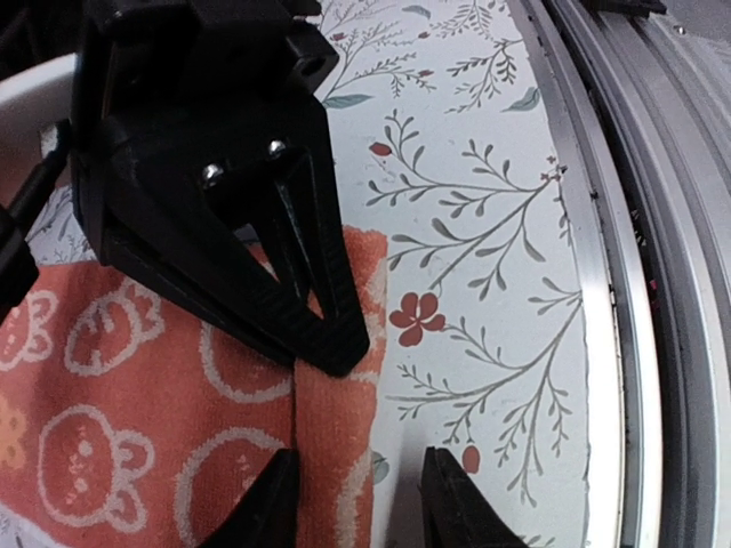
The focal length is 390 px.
the surface at x=626, y=328 depth from viewpoint (meters):
0.13
the surface at x=410, y=411 distance from lens (meters):
0.11
farther object (the surface at x=625, y=37 | the surface at x=249, y=137):
surface at x=625, y=37
camera distance difference the surface at x=55, y=193 vs the surface at x=408, y=393 (meters):
0.11
camera range to the surface at x=511, y=458 (meters):
0.10
estimated 3D distance, the surface at x=55, y=193 to the surface at x=626, y=328 (meters):
0.35
